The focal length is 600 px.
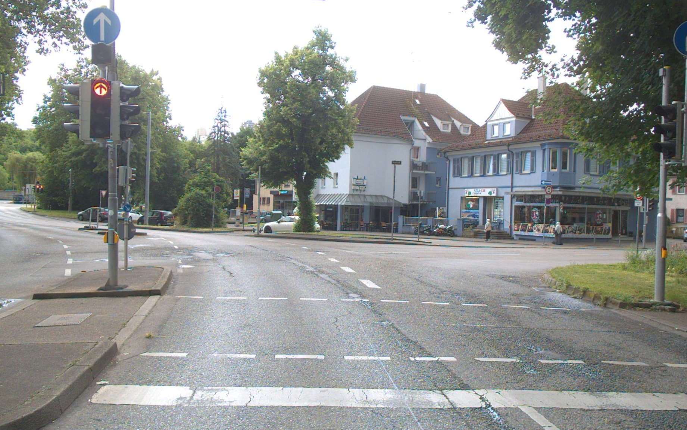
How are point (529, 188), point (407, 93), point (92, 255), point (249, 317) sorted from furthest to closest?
point (407, 93) → point (529, 188) → point (92, 255) → point (249, 317)

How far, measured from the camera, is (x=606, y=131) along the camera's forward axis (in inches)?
561

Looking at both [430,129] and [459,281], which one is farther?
[430,129]

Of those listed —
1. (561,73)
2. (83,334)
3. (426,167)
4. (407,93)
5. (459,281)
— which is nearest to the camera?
(83,334)

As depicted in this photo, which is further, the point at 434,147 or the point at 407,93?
the point at 407,93

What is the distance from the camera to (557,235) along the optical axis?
41.7 m

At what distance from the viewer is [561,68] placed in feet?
55.4

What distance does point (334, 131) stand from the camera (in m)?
38.1

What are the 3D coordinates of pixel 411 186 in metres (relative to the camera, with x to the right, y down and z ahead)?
(6.62, -2.58, 58.64)

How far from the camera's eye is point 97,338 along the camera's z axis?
22.4 feet

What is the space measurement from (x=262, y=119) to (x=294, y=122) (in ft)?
23.2

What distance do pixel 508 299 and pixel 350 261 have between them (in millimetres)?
7735

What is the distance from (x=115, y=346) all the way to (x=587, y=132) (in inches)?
494

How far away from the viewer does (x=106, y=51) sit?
946 centimetres

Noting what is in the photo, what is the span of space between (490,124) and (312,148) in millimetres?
19678

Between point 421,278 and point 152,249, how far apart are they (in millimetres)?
11462

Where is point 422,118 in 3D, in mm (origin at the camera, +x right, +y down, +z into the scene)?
(8234, -9589, 62637)

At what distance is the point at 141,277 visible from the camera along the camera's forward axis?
1198 cm

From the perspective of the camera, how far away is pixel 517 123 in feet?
158

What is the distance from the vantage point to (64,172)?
262ft

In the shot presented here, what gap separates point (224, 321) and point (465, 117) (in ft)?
201

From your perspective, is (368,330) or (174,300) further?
(174,300)

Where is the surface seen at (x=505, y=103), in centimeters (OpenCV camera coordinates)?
(1324, -867, 4904)
